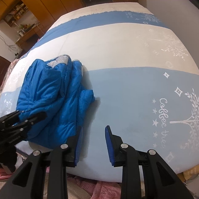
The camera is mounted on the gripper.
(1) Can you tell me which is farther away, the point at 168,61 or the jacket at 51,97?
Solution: The point at 168,61.
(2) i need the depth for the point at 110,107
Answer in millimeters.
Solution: Approx. 243 millimeters.
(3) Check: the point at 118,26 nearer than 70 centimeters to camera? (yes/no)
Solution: Yes.
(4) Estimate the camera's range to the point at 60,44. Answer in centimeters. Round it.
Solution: Approx. 43 centimeters.
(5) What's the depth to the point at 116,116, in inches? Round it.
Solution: Approx. 9 inches.
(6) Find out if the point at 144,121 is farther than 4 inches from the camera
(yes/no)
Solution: Yes.
